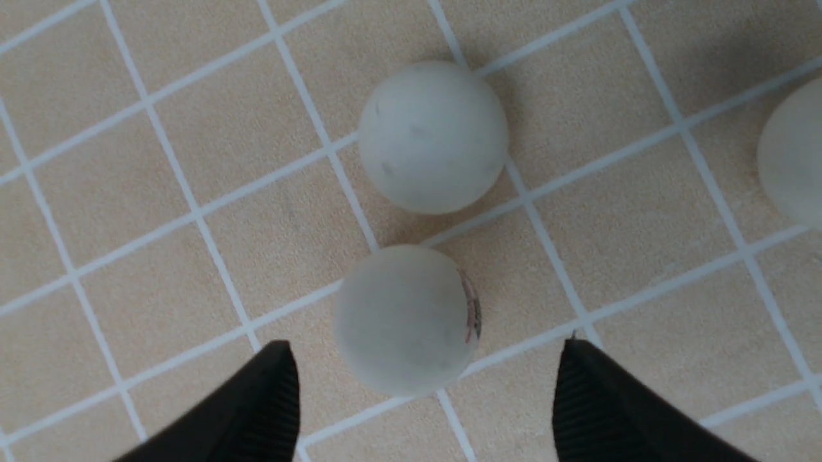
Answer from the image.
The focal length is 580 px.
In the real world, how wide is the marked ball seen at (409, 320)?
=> 3.7 cm
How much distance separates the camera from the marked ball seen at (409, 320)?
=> 13.7 cm
